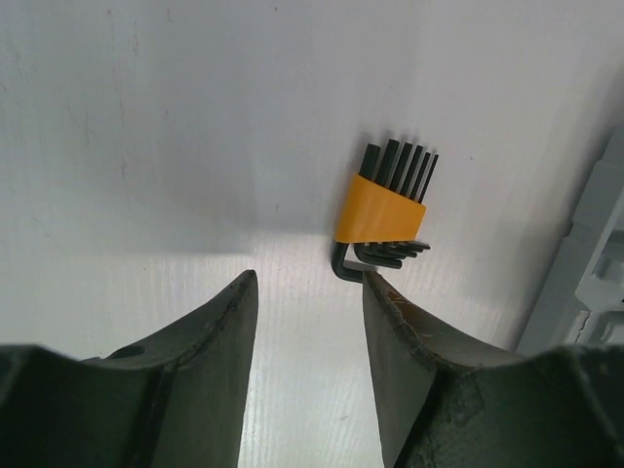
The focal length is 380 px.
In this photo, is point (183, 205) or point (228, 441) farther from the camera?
point (183, 205)

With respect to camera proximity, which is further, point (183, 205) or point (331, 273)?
point (331, 273)

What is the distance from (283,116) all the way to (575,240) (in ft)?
0.475

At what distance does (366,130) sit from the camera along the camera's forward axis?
151mm

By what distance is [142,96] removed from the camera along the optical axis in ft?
0.438

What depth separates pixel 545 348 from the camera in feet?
0.600

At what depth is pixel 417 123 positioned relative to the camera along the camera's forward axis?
0.153 metres

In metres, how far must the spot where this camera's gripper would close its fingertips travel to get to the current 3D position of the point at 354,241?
0.027

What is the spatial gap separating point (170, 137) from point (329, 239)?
0.076 m

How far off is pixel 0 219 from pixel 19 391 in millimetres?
143

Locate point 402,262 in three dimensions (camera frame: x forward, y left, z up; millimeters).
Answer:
(173, -40, -13)

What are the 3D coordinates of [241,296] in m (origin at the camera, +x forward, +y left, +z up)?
(0.115, 0.022, -0.019)

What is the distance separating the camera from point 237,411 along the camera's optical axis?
0.356ft

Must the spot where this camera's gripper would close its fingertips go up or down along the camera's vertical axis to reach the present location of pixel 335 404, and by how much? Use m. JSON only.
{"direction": "down", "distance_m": 0.074}

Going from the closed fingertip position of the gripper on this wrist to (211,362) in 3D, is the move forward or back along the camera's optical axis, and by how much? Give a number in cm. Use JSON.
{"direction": "back", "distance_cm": 6.8}

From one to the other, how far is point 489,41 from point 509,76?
0.66 inches

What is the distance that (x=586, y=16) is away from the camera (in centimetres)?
14.8

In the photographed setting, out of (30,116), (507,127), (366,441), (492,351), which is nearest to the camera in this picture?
(492,351)

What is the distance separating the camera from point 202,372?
75 millimetres

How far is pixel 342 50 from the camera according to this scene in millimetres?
138

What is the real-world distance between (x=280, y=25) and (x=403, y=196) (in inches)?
3.16

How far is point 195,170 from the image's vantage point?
0.481 ft

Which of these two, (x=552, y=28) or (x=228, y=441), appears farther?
(x=552, y=28)

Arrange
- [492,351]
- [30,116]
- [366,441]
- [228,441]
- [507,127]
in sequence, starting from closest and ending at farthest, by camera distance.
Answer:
[492,351], [228,441], [30,116], [507,127], [366,441]

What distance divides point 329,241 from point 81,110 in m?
0.106

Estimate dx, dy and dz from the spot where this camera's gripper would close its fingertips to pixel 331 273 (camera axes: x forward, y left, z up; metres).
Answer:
(0.025, -0.010, 0.001)

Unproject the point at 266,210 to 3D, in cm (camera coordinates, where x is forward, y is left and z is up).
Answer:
(15.7, 2.0, 1.0)
